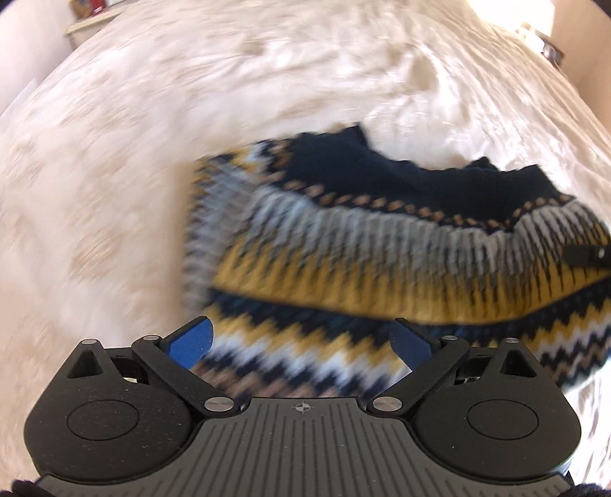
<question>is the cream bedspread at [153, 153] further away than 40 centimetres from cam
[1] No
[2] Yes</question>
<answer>[1] No</answer>
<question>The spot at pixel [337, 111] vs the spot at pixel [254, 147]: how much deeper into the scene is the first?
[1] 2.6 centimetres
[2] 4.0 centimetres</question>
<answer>[2] 4.0 centimetres</answer>
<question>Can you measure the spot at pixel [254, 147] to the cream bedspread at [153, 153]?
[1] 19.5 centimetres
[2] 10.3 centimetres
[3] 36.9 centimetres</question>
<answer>[2] 10.3 centimetres</answer>
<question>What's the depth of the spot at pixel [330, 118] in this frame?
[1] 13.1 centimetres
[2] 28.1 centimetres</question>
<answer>[2] 28.1 centimetres</answer>
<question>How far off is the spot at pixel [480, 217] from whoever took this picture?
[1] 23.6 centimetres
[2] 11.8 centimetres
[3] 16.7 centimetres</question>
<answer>[1] 23.6 centimetres</answer>
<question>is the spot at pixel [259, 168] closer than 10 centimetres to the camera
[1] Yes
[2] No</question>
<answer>[2] No</answer>
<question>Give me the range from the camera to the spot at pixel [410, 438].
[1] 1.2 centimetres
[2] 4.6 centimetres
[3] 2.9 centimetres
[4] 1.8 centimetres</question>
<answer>[2] 4.6 centimetres</answer>
